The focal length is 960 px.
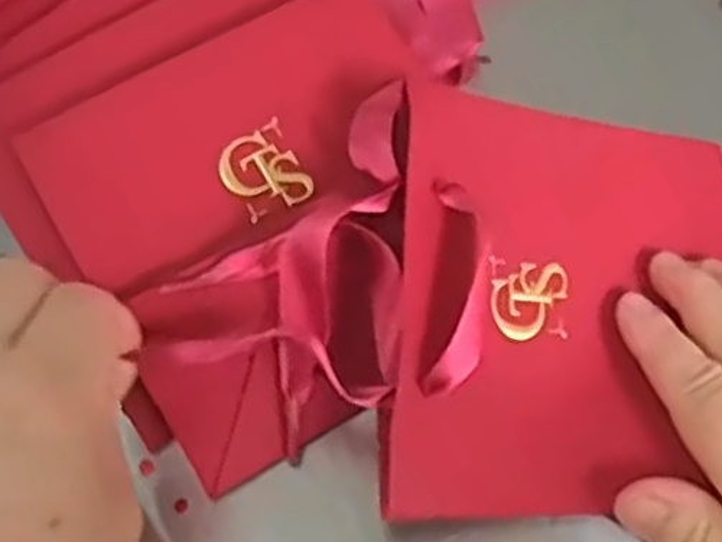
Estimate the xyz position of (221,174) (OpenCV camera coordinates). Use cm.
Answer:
(-4.9, -3.4, 34.2)

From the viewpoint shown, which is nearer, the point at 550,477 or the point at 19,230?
the point at 550,477

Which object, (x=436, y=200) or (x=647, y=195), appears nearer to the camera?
(x=436, y=200)

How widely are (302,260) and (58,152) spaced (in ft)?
0.329

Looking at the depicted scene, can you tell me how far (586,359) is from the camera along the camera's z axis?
329 millimetres

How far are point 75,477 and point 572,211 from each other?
187 millimetres

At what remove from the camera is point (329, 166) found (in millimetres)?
345

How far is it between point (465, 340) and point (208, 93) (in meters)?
0.135

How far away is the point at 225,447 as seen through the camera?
0.325 meters

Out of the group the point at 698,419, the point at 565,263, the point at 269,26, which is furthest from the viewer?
the point at 269,26

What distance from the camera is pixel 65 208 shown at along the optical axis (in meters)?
0.333

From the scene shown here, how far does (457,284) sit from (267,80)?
0.109m

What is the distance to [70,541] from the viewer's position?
244 mm

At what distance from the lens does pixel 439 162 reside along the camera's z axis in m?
0.317

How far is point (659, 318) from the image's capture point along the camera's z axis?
1.071 feet

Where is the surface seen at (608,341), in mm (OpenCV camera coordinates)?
(86, 25, 332)

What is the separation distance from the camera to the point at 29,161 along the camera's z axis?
1.112ft

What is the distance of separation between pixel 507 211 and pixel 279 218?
80 millimetres

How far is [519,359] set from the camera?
12.66 inches

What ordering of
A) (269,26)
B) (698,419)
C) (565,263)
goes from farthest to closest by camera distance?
(269,26)
(565,263)
(698,419)

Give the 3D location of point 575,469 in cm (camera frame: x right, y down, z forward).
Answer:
(6.9, 6.4, 31.0)

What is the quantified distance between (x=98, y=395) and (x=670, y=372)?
7.02 inches
